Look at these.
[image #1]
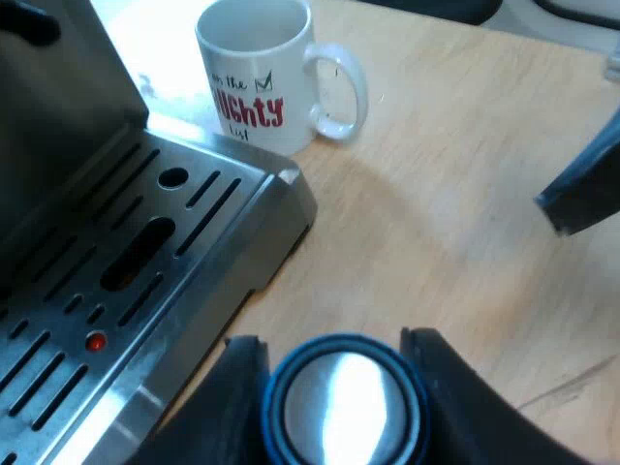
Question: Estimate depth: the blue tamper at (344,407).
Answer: ~8.9 centimeters

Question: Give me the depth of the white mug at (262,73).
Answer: ~38.9 centimeters

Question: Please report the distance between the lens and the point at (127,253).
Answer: ~33.6 centimeters

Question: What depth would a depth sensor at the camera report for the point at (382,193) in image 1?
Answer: ~42.3 centimeters

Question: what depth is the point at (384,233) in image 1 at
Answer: ~39.9 centimeters

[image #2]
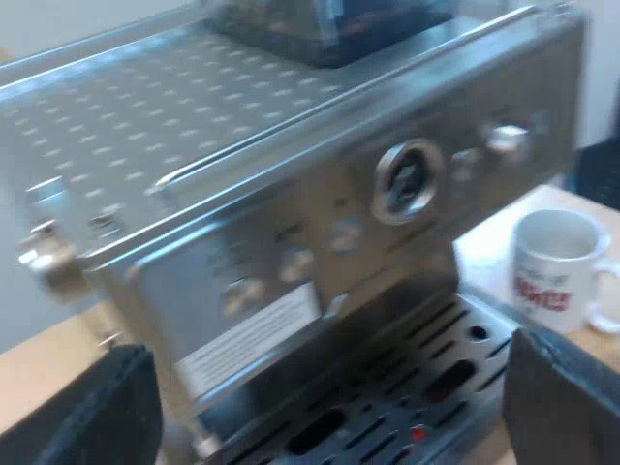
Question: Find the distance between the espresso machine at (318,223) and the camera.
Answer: ~26.2 centimeters

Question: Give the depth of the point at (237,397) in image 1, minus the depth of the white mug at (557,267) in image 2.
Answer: -42.5 centimeters

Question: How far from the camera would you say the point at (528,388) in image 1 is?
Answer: ~32.5 centimeters

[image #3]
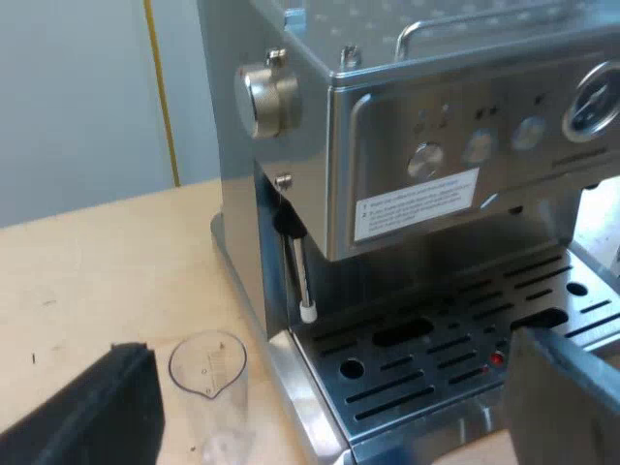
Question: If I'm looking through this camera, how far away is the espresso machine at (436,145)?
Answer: ~27.5 centimeters

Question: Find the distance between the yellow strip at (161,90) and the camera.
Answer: ~106.8 centimeters

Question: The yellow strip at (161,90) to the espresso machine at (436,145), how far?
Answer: ~89.4 centimeters

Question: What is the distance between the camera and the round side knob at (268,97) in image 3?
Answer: ~29.8 centimeters

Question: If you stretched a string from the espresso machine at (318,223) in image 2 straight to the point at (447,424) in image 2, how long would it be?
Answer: ~24.7 centimeters

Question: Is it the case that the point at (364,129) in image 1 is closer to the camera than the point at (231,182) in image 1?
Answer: nope

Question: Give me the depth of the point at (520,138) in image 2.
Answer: ~32.3 centimeters

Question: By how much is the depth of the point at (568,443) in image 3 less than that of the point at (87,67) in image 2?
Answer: 28.6 centimeters

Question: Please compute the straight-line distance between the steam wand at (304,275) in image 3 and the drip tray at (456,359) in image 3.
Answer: ~14.1 centimeters

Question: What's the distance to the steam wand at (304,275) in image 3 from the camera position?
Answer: ~43.6 centimeters

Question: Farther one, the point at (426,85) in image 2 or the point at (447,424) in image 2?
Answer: the point at (447,424) in image 2

